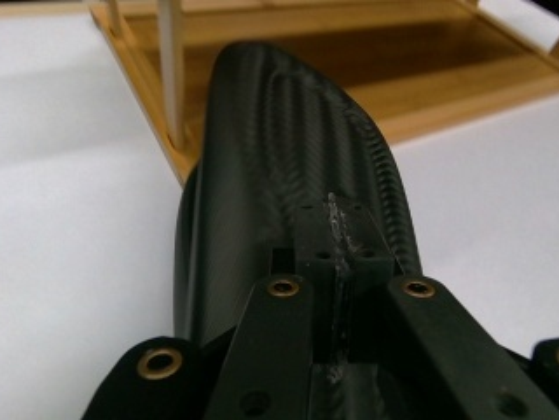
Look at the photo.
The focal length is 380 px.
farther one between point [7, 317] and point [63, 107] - Point [63, 107]
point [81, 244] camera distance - 0.196 m
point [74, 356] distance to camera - 0.162 m
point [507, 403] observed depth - 0.047 m
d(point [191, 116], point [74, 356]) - 0.162 m
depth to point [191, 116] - 0.261 m
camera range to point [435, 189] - 0.264 m
